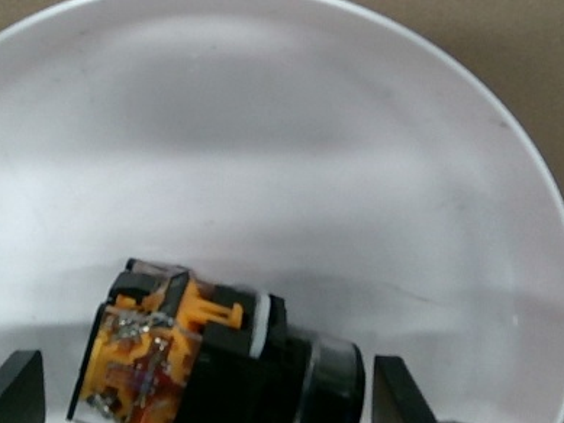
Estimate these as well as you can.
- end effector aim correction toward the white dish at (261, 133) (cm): right by 1; up by 7
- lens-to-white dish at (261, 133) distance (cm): 14
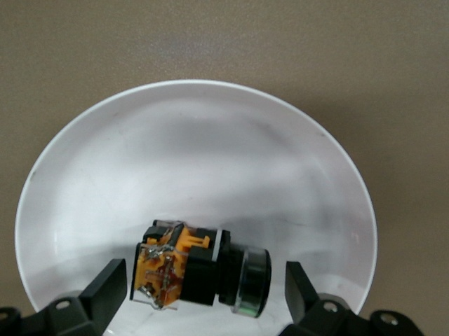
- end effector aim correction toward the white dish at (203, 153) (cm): left by 0; up by 7
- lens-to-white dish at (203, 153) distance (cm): 14
